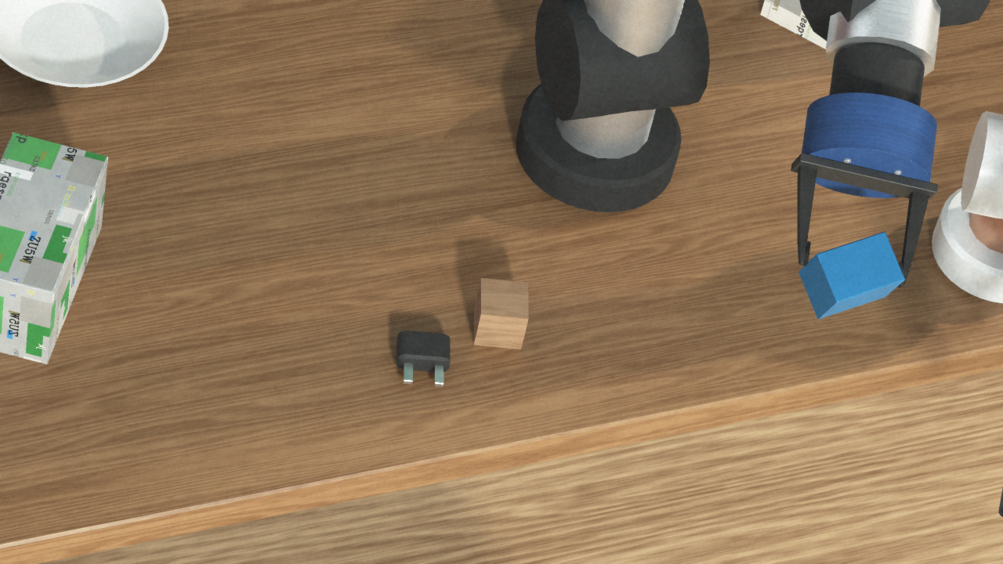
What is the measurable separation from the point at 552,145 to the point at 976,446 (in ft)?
2.887

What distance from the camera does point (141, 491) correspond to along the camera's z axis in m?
2.212

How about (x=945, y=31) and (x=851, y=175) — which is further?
(x=945, y=31)

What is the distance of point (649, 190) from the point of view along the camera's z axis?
244.5cm

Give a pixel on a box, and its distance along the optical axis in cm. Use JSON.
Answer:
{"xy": [45, 238], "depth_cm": 224.5}

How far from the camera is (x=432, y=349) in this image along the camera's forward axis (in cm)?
231.2

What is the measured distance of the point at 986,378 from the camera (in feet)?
10.581

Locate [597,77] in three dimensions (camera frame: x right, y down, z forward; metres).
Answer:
(0.069, -0.147, 2.350)

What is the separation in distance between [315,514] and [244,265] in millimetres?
668

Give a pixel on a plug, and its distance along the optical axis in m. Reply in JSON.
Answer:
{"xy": [423, 354], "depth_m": 2.308}

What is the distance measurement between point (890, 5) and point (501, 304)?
1.284 ft

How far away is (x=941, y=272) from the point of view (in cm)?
246.2

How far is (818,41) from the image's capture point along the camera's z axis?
8.536 feet

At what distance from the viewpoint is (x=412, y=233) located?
2405 millimetres

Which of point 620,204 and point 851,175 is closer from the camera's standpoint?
point 851,175

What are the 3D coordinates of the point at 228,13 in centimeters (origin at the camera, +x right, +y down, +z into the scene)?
(-21.1, -20.7, 252.6)

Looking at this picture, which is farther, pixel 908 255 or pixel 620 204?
pixel 620 204

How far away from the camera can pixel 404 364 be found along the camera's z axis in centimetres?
230.8
